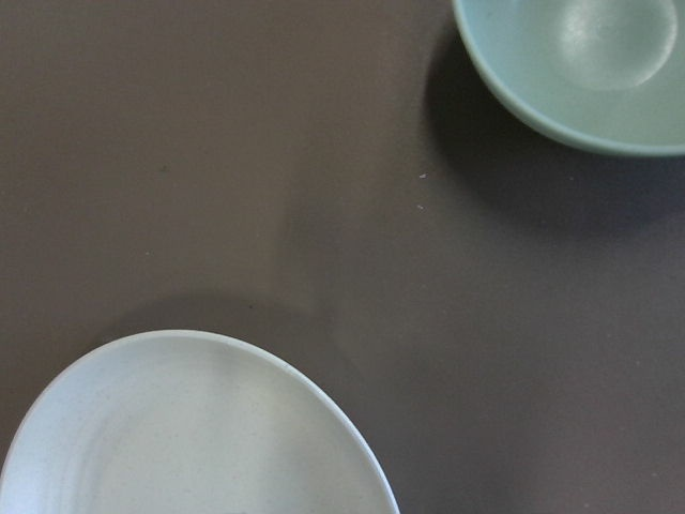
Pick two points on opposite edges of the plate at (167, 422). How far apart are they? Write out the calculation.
Real span: about 15.3 cm
Edge pixels: (23, 422), (350, 422)
Span in the image = 350 - 23 = 327 px
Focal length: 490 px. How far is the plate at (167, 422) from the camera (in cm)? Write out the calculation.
Distance from the camera = focal length * real span / span in the image = 490 * 15.3 / 327 = 22.9 cm
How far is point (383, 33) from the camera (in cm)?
23.6
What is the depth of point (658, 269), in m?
0.21
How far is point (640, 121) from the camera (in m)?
0.20
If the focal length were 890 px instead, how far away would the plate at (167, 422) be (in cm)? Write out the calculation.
Distance from the camera = focal length * real span / span in the image = 890 * 15.3 / 327 = 41.6 cm
